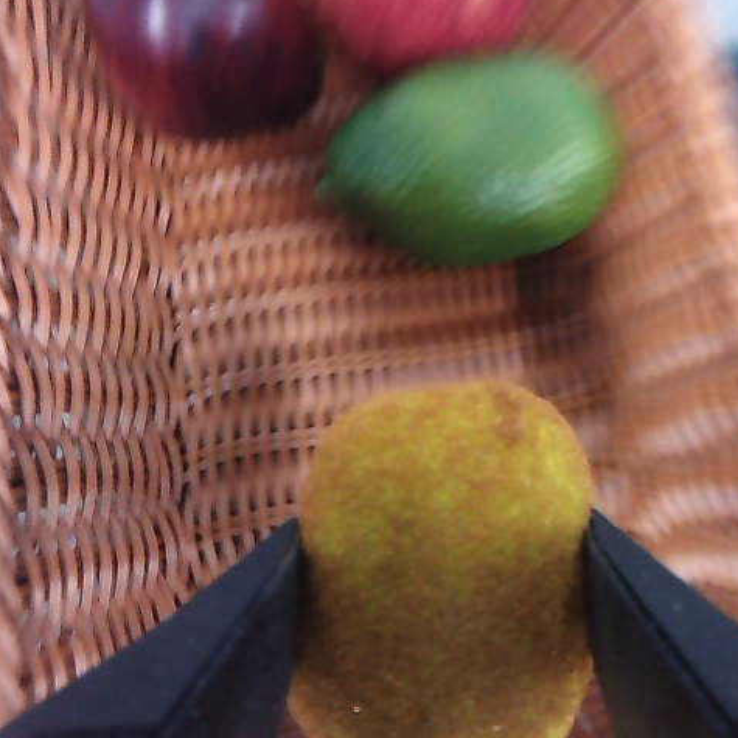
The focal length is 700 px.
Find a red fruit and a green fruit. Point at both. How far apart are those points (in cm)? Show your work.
Red fruit: at (410, 20), depth: about 19.0 cm
Green fruit: at (473, 156), depth: about 18.7 cm
Offset in the image plane: about 4.0 cm
Depth offset = 19.0 - 18.7 = 0.3 cm
Distance = sqrt(offset in the image plane^2 + depth offset^2) = sqrt(4.0^2 + 0.3^2) = 4.0 cm
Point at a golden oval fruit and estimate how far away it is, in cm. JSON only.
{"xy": [442, 560], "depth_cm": 10.1}
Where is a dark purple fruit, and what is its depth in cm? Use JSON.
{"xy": [202, 56], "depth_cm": 18.7}
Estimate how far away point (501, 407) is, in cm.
11.2
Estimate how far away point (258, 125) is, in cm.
21.3
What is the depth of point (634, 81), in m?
0.200
